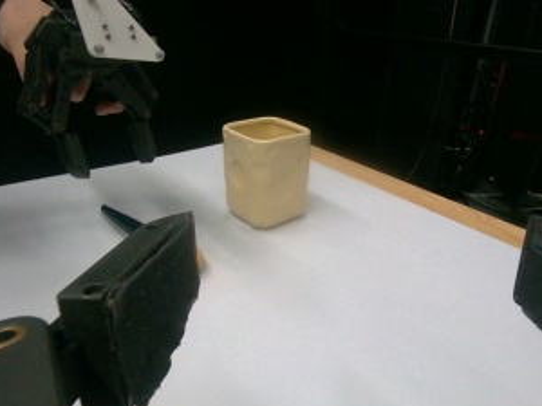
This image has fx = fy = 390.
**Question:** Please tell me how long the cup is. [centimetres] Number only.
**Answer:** 13.8

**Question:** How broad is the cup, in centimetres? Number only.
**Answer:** 9.6

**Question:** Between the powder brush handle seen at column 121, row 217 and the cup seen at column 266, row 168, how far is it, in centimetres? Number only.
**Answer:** 17.5

